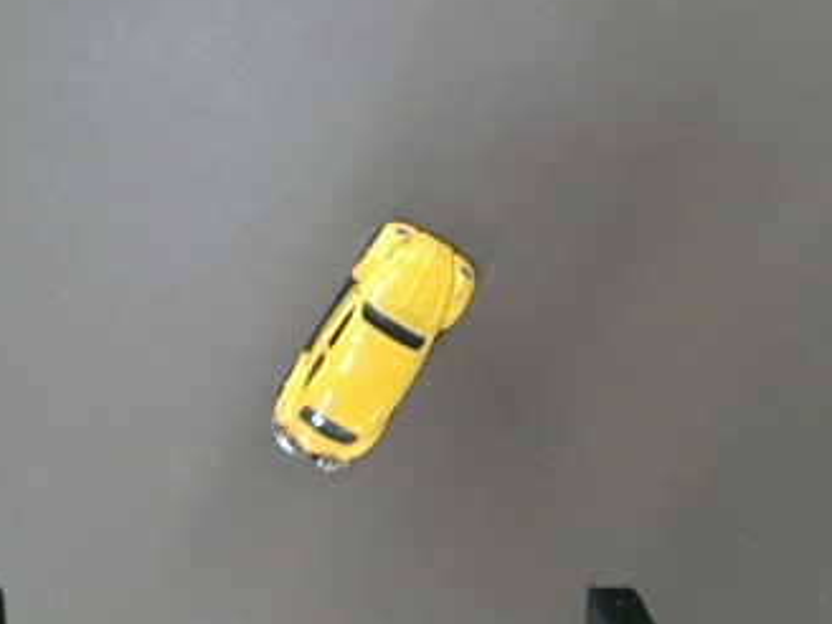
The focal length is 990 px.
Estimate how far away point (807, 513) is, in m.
0.446
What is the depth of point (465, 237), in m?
0.425
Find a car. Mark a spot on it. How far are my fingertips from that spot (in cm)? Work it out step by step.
Where the fingertips would meet: pixel (298, 606), depth ≈ 16.4 cm
Car: pixel (374, 343), depth ≈ 40.0 cm
Ahead = object depth - fingertip depth = 40.0 - 16.4 = 23.6 cm
Right of the fingertips ≈ 1.6 cm
Down from the fingertips ≈ -1.8 cm
Distance = √(ahead² + right² + down²) = √(23.6² + 1.6² + (-1.8)²) = 23.7 cm
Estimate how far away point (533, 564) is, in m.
0.448
